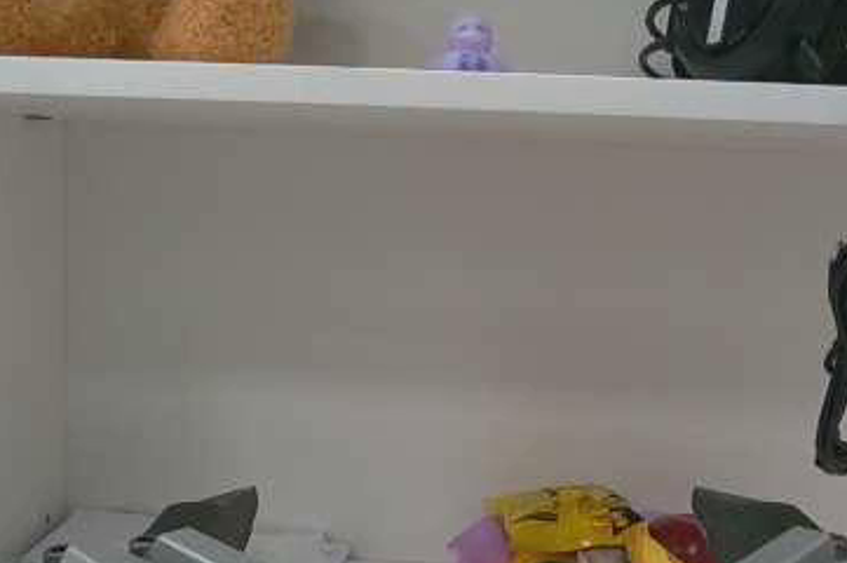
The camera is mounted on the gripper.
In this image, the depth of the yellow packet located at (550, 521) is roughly 59.6 cm.
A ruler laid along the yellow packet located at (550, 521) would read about 8.5 cm.
